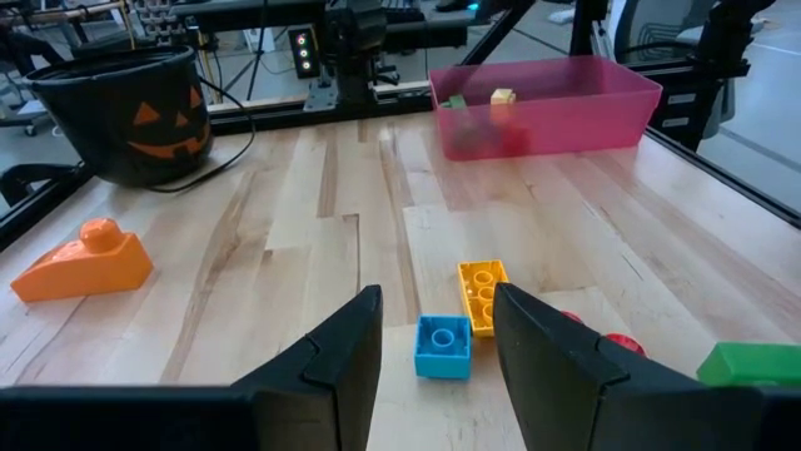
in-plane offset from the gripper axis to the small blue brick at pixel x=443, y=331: right by 13 mm, then down by 85 mm
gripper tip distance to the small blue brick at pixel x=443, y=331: 141 mm
